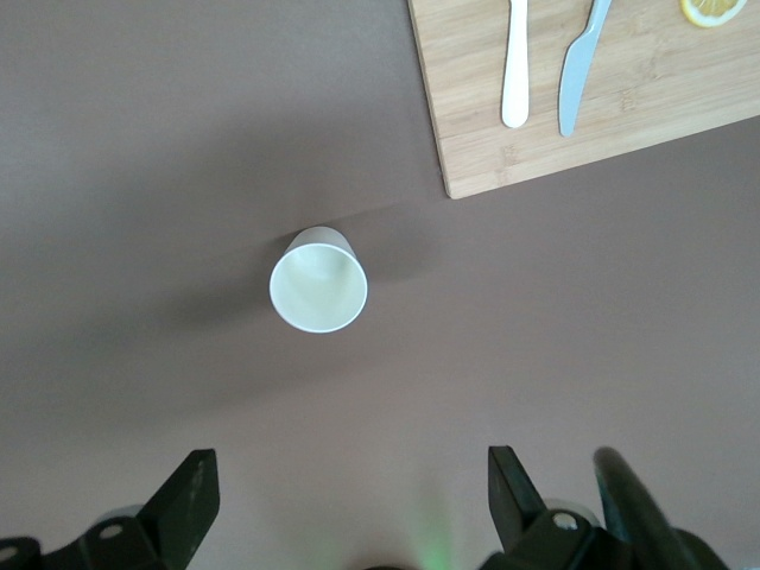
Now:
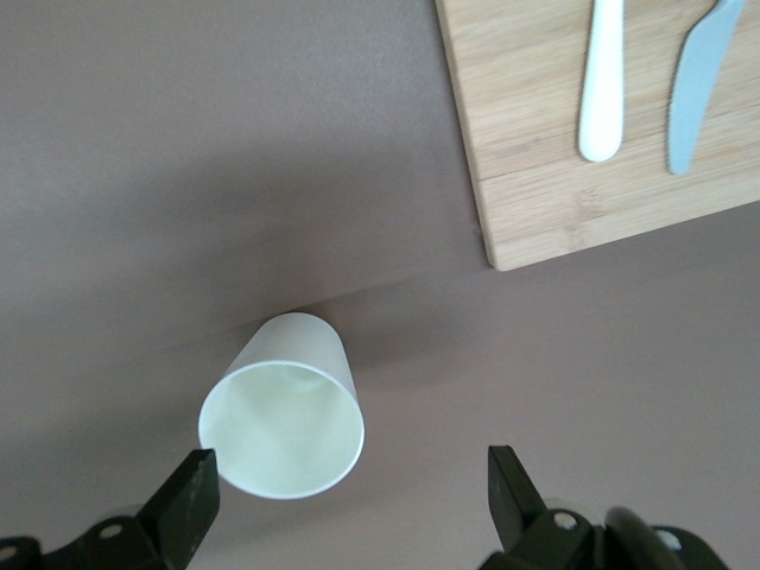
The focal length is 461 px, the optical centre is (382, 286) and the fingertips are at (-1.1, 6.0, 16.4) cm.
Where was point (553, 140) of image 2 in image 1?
[486, 113]
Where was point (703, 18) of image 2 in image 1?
[578, 37]
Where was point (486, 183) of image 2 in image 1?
[443, 141]
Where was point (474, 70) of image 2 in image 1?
[436, 68]
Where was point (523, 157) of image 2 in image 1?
[467, 124]
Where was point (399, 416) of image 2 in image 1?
[392, 300]
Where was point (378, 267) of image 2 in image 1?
[372, 197]
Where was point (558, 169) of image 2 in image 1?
[490, 132]
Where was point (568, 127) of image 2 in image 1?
[495, 105]
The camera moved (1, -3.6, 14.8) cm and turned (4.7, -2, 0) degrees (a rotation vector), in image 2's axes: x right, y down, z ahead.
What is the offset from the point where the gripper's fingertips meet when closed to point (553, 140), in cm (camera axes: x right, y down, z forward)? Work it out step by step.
Same point in image 1: (486, 113)
Lens distortion: small
Without the rotation = (486, 113) rotated by (-4.7, 2, 0) degrees = (500, 154)
Shift in x = 500 − 553 = -53 px
Pixels from centre = 500 − 382 = 118 px
Depth = (focal length × move right − pixels from centre × move ahead) / shift = (461 × 1 − 118 × 14.8) / (-53) = (461 − 1746.4) / (-53) = -1285.4 / (-53) = 24.3 cm
Right of the camera = (x − centre x) × depth / focal length = (553 − 382) × 24.3 / 461 = 9.0 cm
Down from the camera = (y − centre y) × depth / focal length = (140 − 286) × 24.3 / 461 = -7.7 cm
From the fingertips = (right, down, depth) − fingertips = (9.0, -7.7, 24.3) − (-1.1, 6.0, 16.4) = (10.1, -13.7, 7.9) cm
Between the fingers? no
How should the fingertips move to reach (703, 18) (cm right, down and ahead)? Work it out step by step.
Same point in image 1: (578, 37)
Lens distortion: small
Without the rotation = (578, 37) rotated by (-4.7, 2, 0) degrees = (589, 81)
Shift in x = 589 − 703 = -114 px
Pixels from centre = 589 − 382 = 207 px
Depth = (focal length × move right − pixels from centre × move ahead) / shift = (461 × 1 − 207 × 14.8) / (-114) = (461 − 3063.6) / (-114) = -2602.6 / (-114) = 22.8 cm
Right of the camera ≈ 16.0 cm
Down from the camera ≈ -13.4 cm
From the fingertips = (right, down, depth) − fingertips = (16.0, -13.4, 22.8) − (-1.1, 6.0, 16.4) = (17.1, -19.4, 6.4) cm
Between the fingers? no
